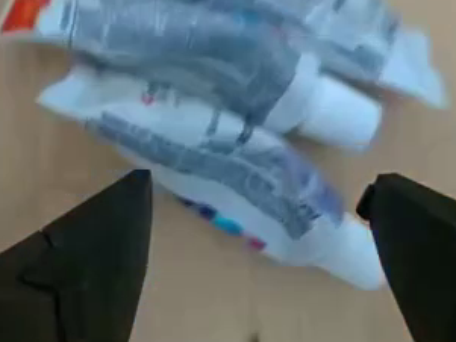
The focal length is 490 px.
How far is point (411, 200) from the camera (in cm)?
8.7
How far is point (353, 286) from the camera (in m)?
0.141
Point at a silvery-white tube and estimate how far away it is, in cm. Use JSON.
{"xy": [190, 44], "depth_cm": 11.8}
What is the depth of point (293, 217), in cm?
12.9
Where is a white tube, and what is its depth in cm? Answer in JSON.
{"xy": [224, 164], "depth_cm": 12.5}
